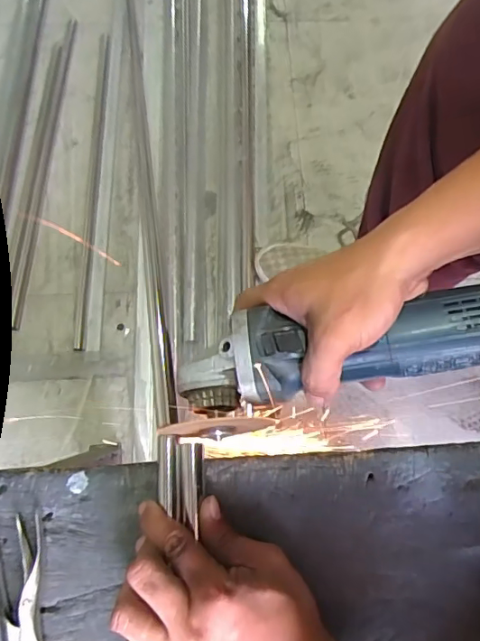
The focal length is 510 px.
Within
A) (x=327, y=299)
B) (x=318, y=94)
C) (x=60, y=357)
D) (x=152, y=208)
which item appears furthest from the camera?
(x=318, y=94)

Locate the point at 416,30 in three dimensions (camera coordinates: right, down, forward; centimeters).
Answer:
(37.7, -62.0, 109.2)

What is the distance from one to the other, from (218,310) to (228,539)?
51.6 cm

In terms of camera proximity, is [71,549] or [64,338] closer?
[71,549]

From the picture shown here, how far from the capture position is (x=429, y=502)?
15.97 inches

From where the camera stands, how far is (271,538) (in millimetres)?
393

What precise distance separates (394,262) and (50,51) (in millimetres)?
955

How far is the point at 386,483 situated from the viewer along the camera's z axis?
16.05 inches

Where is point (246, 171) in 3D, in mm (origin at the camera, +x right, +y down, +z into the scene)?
(13, -277, 946)

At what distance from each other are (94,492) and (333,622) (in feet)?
0.677

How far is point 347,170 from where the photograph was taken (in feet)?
3.166

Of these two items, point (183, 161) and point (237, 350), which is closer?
point (237, 350)

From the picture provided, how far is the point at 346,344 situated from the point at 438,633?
22.9 centimetres

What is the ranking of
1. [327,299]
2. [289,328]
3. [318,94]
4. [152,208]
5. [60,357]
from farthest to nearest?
[318,94], [152,208], [60,357], [289,328], [327,299]

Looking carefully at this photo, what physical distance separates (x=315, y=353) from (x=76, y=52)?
3.086 ft

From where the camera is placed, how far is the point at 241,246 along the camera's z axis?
90.6cm

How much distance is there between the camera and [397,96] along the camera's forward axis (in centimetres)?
98.4

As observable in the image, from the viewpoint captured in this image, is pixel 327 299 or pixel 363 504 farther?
pixel 363 504

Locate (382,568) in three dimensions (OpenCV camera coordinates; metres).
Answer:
(0.109, 0.190, 0.391)

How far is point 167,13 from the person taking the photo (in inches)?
41.61

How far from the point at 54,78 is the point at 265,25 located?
44.2cm

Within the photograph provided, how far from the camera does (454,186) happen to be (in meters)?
0.324

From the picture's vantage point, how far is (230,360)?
381mm
